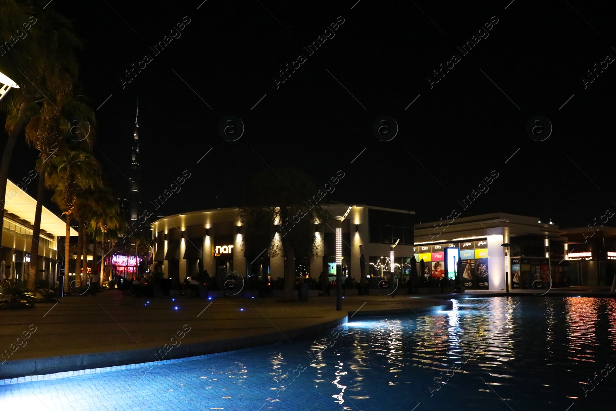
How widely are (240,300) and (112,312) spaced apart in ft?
32.7

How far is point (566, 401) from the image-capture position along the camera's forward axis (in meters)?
6.16

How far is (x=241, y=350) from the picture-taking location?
1014 centimetres

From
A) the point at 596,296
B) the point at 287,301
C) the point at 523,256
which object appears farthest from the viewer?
the point at 523,256

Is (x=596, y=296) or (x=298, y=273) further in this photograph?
(x=298, y=273)

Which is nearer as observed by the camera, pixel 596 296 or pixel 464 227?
pixel 596 296

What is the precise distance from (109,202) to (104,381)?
3497 cm

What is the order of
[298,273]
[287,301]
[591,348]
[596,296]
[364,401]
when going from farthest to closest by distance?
[298,273]
[596,296]
[287,301]
[591,348]
[364,401]

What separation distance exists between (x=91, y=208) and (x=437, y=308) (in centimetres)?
2728

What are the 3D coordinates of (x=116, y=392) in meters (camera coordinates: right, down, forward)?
(-2.32, 2.27, 6.73)

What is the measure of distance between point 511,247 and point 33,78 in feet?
160

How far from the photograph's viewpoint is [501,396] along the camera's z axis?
6395 mm

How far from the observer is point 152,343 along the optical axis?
917 centimetres

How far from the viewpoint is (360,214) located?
158 ft

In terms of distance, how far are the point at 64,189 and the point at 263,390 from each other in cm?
2910

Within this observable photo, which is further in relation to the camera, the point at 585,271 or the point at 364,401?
the point at 585,271

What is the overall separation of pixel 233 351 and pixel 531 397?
534cm

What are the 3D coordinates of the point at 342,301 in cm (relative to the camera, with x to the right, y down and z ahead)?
(168, 459, 2667)

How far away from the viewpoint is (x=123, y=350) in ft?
27.8

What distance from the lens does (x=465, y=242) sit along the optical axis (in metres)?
59.8

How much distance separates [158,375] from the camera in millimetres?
7820

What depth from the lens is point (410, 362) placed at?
8836 millimetres

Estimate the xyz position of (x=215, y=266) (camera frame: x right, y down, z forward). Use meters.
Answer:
(-8.69, 5.72, 51.81)
